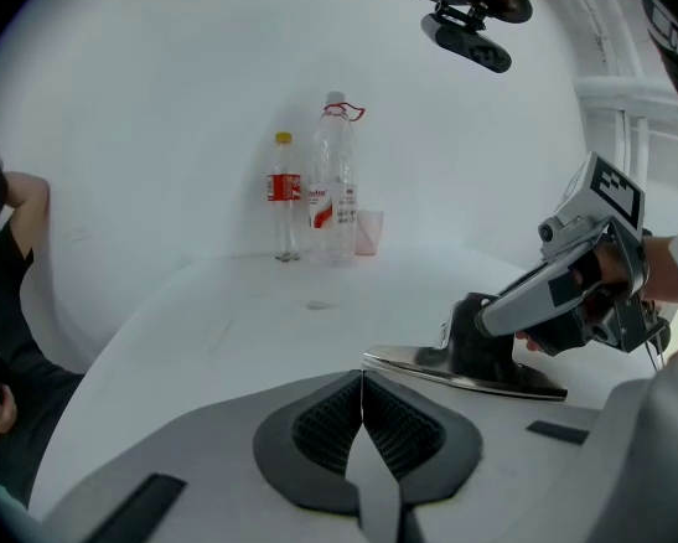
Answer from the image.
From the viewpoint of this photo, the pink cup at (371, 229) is 41 cm away.
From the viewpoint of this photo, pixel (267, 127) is 33 cm away.
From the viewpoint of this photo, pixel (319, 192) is 32 cm away.
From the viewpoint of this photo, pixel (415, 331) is 20 cm away.
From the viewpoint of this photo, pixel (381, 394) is 8 cm away.
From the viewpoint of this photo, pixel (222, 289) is 27 cm away.
